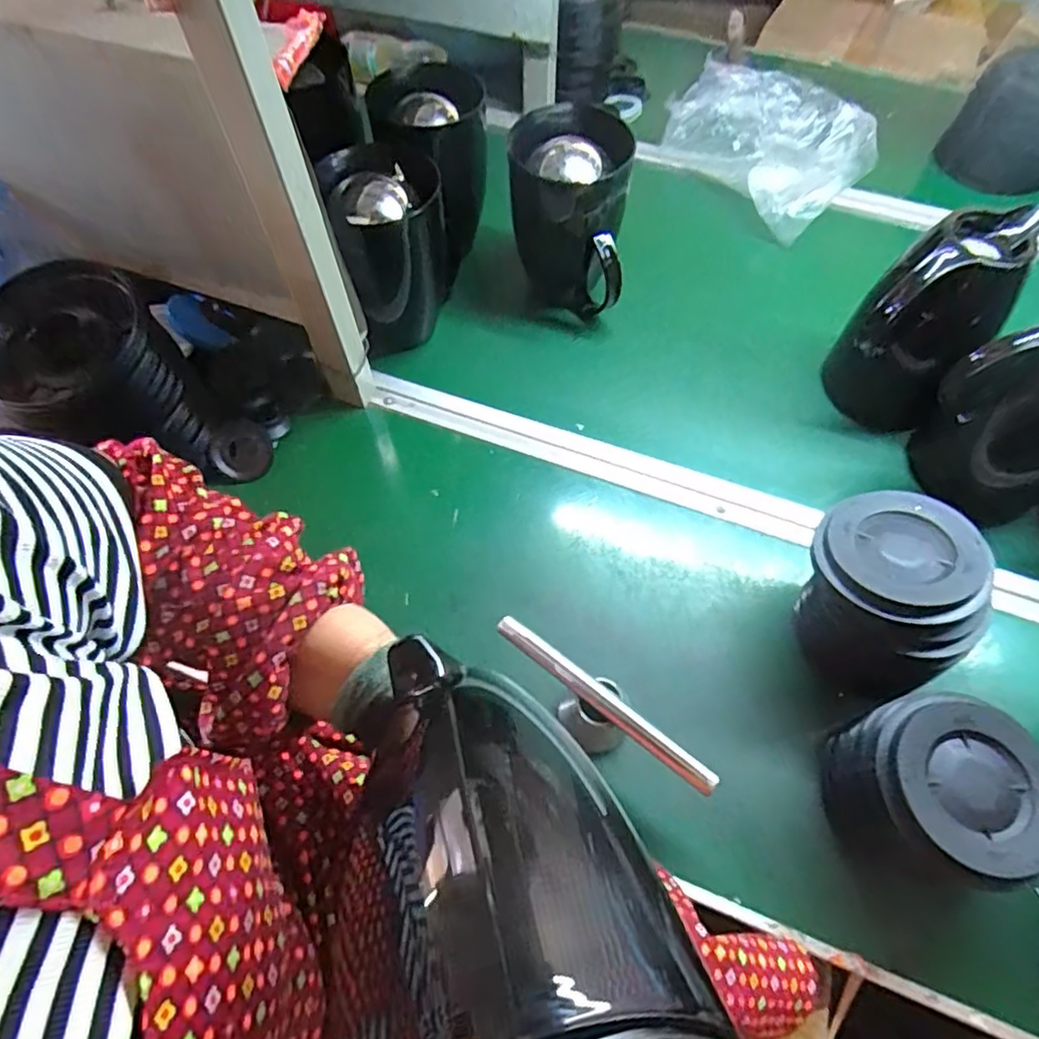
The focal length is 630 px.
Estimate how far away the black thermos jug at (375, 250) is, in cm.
68.0
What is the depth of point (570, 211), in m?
0.654
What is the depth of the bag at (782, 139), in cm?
83.9
